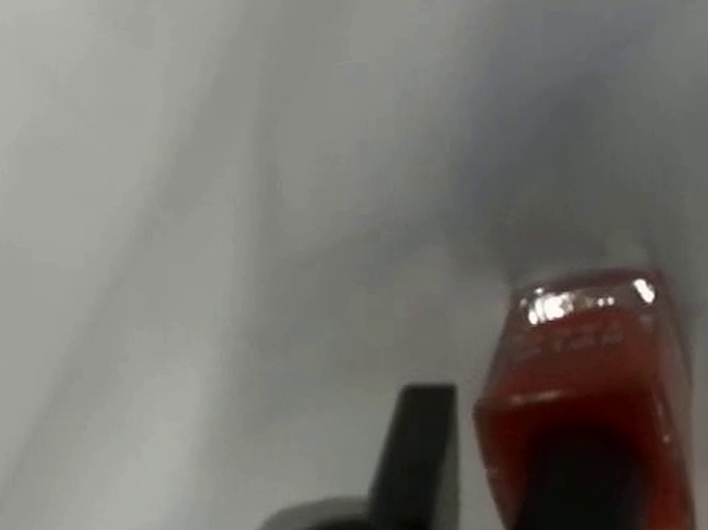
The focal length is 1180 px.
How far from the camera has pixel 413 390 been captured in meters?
0.154

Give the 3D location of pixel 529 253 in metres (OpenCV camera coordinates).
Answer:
(0.029, -0.002, 0.190)

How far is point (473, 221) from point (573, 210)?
0.016 meters

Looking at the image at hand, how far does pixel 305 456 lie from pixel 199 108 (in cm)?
6.4

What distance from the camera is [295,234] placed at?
19.8 cm

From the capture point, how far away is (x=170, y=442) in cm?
21.7

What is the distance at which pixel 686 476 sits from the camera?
0.516ft

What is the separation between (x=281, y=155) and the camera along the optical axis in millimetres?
194

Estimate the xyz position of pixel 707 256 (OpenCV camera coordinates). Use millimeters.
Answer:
(56, -1, 184)

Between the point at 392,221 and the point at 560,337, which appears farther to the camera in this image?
the point at 392,221

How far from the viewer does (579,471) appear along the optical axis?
0.480ft

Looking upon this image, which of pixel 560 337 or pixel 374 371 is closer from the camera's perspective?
pixel 560 337

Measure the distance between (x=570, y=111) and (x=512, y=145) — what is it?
1.1cm

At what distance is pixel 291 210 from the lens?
0.645ft

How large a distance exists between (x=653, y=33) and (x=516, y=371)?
0.185 ft

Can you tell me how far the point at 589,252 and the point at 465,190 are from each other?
0.022 meters

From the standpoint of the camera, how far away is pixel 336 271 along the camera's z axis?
19.9cm

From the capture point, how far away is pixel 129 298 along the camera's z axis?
0.208 meters

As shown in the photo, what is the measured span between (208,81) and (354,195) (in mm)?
29

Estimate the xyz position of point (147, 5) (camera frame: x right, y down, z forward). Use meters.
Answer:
(-0.031, -0.040, 0.192)
